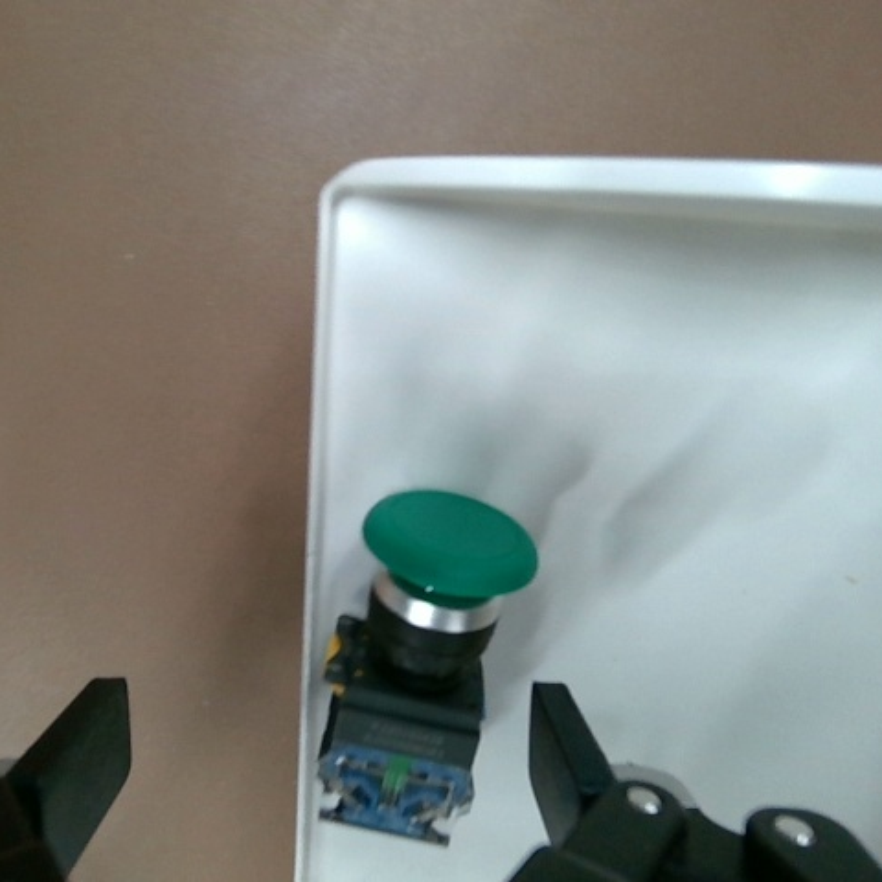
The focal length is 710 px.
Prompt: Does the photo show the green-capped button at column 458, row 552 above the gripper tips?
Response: yes

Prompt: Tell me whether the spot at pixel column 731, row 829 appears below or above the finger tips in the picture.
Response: below

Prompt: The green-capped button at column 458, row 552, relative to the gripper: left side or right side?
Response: right

